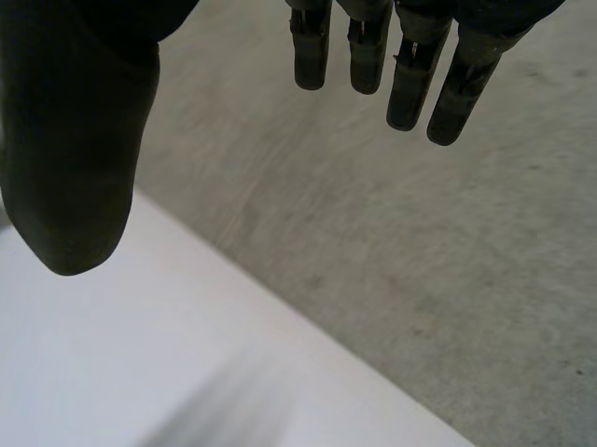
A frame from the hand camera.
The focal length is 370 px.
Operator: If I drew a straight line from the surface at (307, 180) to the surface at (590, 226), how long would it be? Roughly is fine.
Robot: ~46 cm
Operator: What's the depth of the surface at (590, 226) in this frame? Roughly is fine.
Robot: ~56 cm
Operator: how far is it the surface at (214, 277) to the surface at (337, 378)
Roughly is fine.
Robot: ~26 cm
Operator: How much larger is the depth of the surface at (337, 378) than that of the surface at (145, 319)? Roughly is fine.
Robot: ~12 cm
